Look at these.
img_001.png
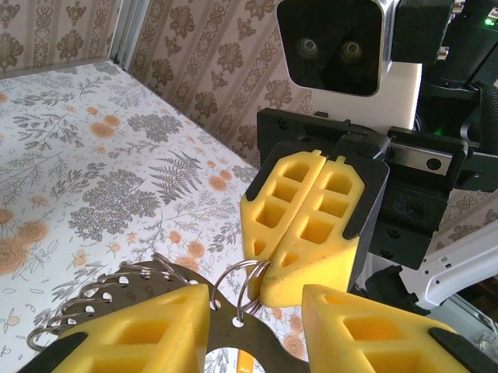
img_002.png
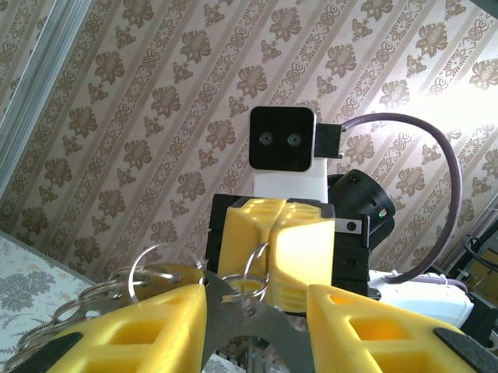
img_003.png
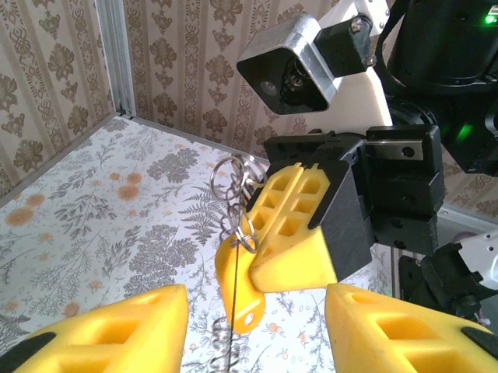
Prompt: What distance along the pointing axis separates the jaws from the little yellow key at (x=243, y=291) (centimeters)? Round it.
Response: 3 centimetres

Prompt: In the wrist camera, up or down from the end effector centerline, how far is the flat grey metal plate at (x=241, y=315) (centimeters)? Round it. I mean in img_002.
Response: down 2 centimetres

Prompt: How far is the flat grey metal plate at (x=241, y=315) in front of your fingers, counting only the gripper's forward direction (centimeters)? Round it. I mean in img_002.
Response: 1 centimetre

